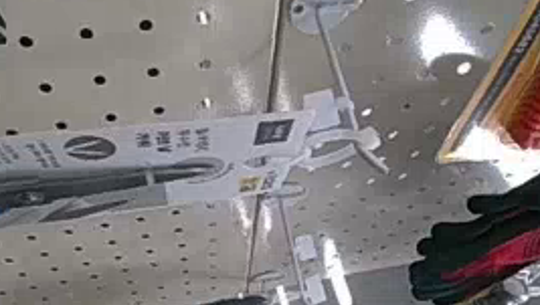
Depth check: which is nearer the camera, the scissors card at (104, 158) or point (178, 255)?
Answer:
the scissors card at (104, 158)
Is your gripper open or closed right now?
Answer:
I can't tell, because no gripper jaws are clearly visible in this view.
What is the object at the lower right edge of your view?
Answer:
It is a dark item with a red patch and rounded, finger-like parts, resembling a glove.
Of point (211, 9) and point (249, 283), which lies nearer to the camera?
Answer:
point (211, 9)
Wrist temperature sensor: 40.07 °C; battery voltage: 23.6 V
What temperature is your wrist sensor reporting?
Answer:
40.07 °C
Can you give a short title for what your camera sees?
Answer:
A carded product hanging from a hook on a pegboard display.
